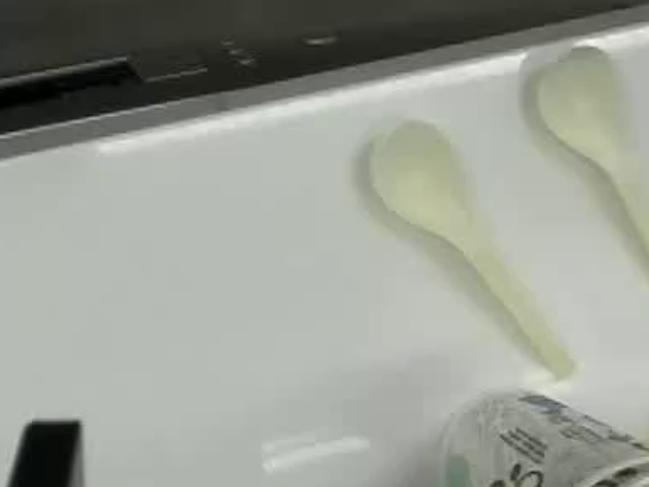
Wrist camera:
Prompt: please estimate depth for the point at x=597, y=130
Response: 0.528m

Prompt: How far apart, point to point, are the point at x=567, y=304 and the point at x=354, y=464?
Response: 0.115m

Prompt: Does the gap between the lens and the point at x=437, y=310 exceed 0.7m? True or false?
Response: False

Prompt: How far does the camera sit from the point at x=455, y=315?
Response: 0.534m

Prompt: Let me know the depth of the point at x=107, y=206.
Response: 0.475m

Prompt: Taking depth into account, what's the distance between the point at x=107, y=206 and the point at x=437, y=310?
Response: 0.149m

Prompt: depth of the point at x=354, y=464
Response: 0.537m

